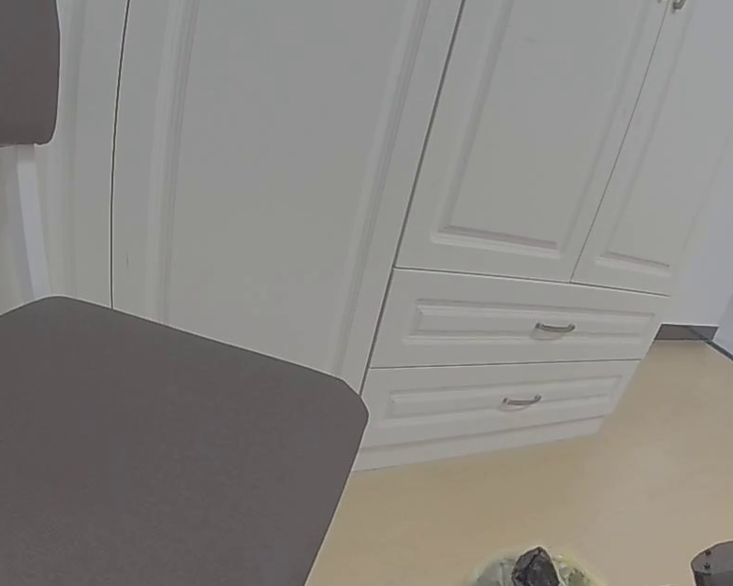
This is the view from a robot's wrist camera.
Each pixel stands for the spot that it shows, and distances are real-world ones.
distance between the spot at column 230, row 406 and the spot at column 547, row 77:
661mm.
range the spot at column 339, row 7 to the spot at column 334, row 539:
806mm.
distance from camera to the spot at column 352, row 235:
698mm.
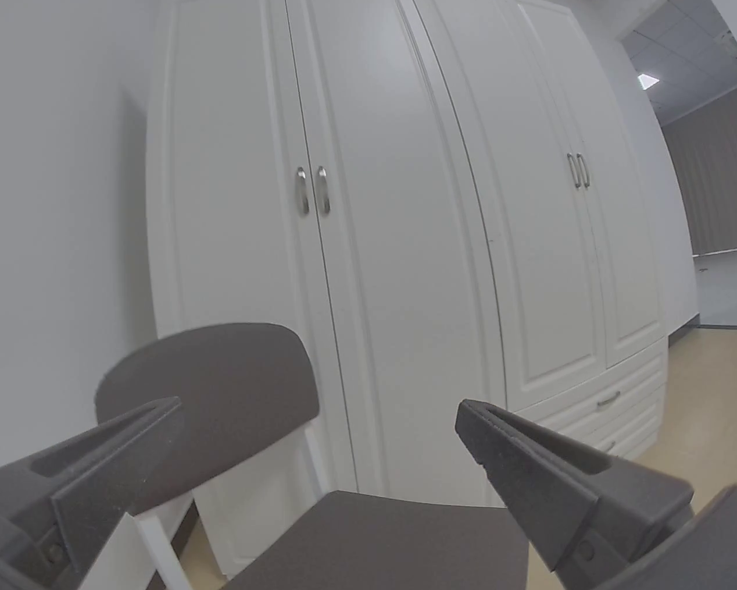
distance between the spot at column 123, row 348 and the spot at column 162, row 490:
610mm.
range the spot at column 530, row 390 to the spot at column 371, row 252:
560mm.
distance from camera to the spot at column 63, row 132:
424mm.
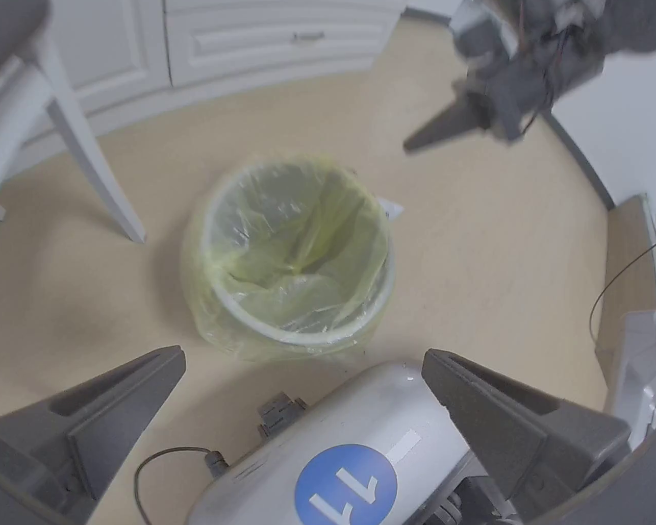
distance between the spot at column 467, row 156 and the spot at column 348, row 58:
577mm.
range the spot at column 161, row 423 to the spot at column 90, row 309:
236mm.
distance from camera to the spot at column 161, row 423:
364mm.
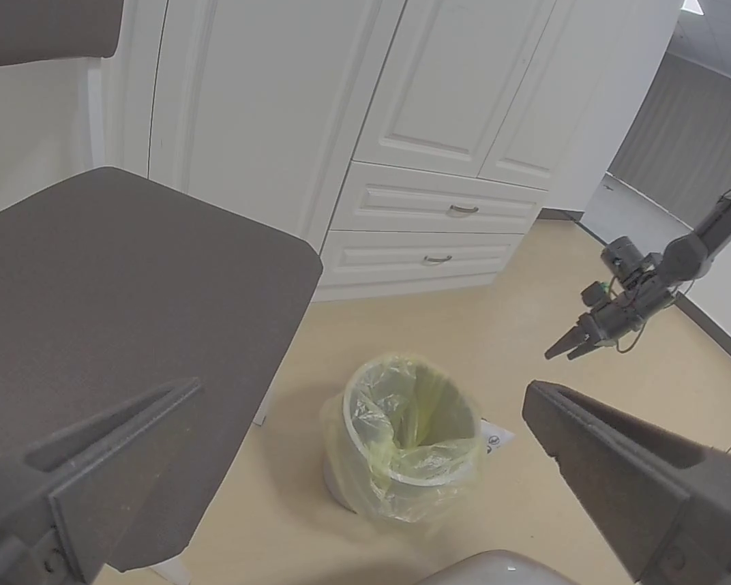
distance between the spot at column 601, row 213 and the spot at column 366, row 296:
3212mm.
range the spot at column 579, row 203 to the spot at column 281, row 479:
2698mm.
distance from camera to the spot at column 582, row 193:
2311mm.
